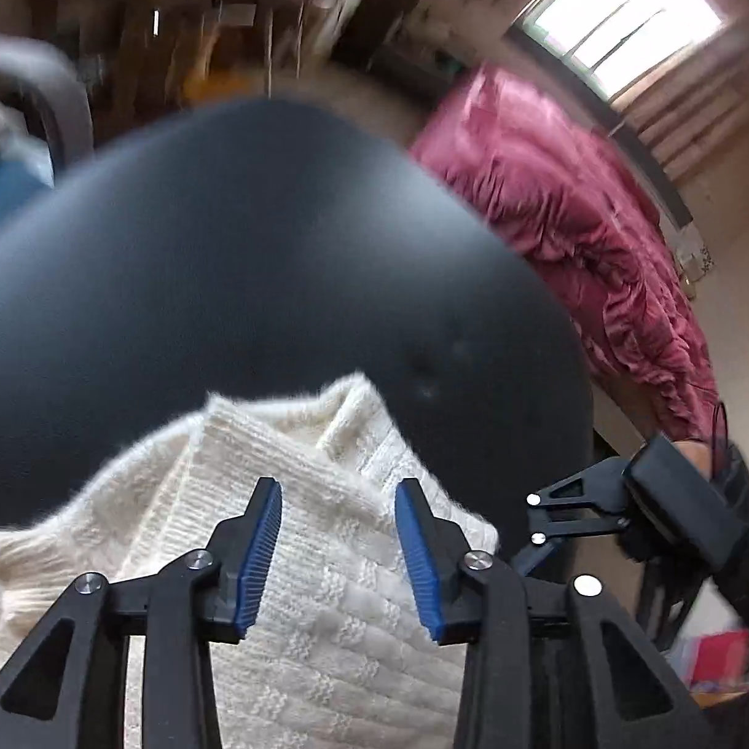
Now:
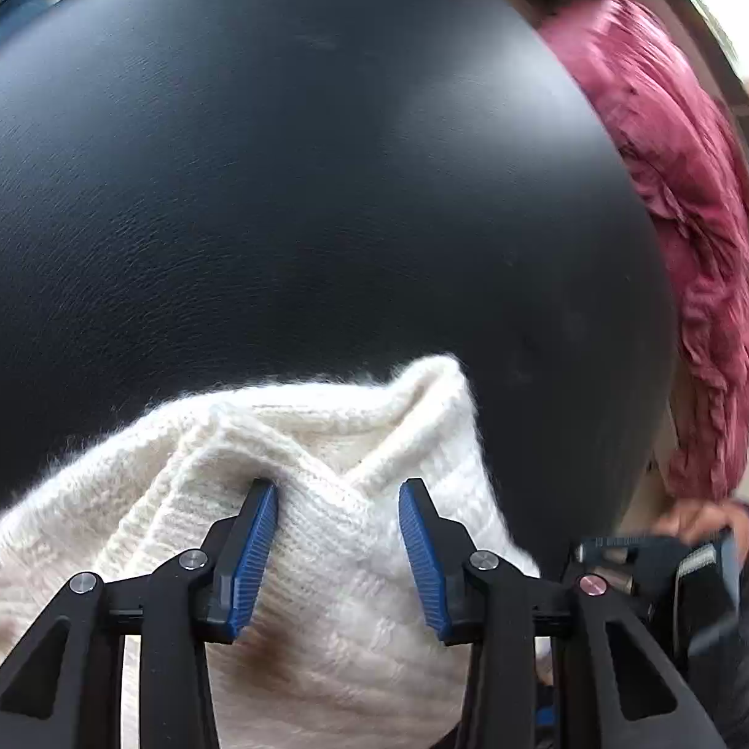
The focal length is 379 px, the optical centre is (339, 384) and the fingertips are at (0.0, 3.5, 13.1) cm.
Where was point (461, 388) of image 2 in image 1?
[369, 389]
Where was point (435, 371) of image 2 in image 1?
[350, 381]
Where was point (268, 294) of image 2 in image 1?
[231, 350]
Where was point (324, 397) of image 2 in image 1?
[280, 404]
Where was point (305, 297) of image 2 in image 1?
[255, 349]
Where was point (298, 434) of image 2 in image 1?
[276, 428]
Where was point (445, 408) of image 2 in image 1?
[360, 400]
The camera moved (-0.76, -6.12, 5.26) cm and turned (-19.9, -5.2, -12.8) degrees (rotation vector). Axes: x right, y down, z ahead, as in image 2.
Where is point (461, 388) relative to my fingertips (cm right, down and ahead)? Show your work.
Match in image 1: (369, 389)
Lens distortion: small
Corrected for the turn = (369, 389) rotated by (19.9, 5.2, 12.8) degrees = (420, 264)
Disparity in y = 264 - 388 = -124 px
Pixels from centre = 264 - 384 = -120 px
Depth = (focal length * move down - pixels from centre * move ahead) / disparity = (379 * (-6.12) - (-120) * 5.26) / (-124) = (-2319.48 - (-631.2)) / (-124) = -1688.28 / (-124) = 13.6 cm
Right of the camera = (x - centre x) * depth / focal length = (461 - 339) * 13.6 / 379 = 4.4 cm
Down from the camera = (y - centre y) * depth / focal length = (388 - 384) * 13.6 / 379 = 0.1 cm
From the fingertips = (right, down, depth) - fingertips = (4.4, 0.1, 13.6) - (0.0, 3.5, 13.1) = (4.4, -3.4, 0.5) cm
Between the fingers? no
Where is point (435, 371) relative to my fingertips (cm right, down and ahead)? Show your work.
Match in image 1: (350, 381)
Lens distortion: small
Corrected for the turn = (350, 381) rotated by (19.9, 5.2, 12.8) degrees = (402, 251)
Disparity in y = 251 - 371 = -120 px
Pixels from centre = 251 - 384 = -133 px
Depth = (focal length * move down - pixels from centre * move ahead) / disparity = (379 * (-6.12) - (-133) * 5.26) / (-120) = (-2319.48 - (-699.58)) / (-120) = -1619.9 / (-120) = 13.5 cm
Right of the camera = (x - centre x) * depth / focal length = (435 - 339) * 13.5 / 379 = 3.4 cm
Down from the camera = (y - centre y) * depth / focal length = (371 - 384) * 13.5 / 379 = -0.5 cm
From the fingertips = (right, down, depth) - fingertips = (3.4, -0.5, 13.5) - (0.0, 3.5, 13.1) = (3.4, -4.0, 0.4) cm
Between the fingers? no
